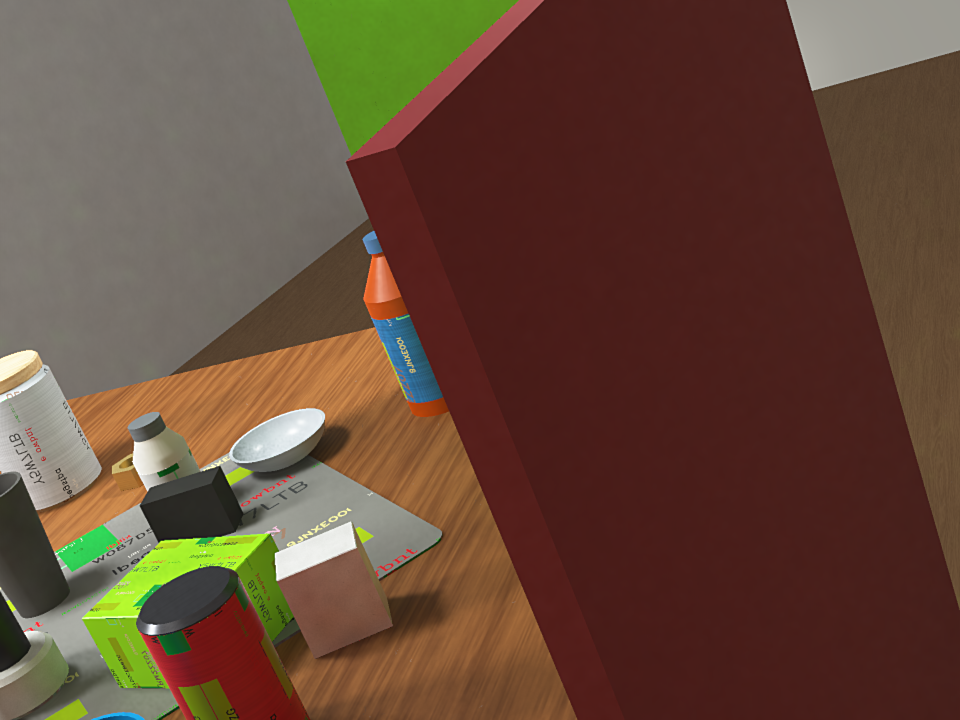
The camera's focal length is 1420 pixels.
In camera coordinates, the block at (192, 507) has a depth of 1.20 m.
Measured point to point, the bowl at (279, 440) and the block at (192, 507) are 0.16 m apart.
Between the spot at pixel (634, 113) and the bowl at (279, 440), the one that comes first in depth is the spot at pixel (634, 113).
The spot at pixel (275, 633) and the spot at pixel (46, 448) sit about 0.49 m from each other.
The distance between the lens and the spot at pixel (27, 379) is 1.38 m.
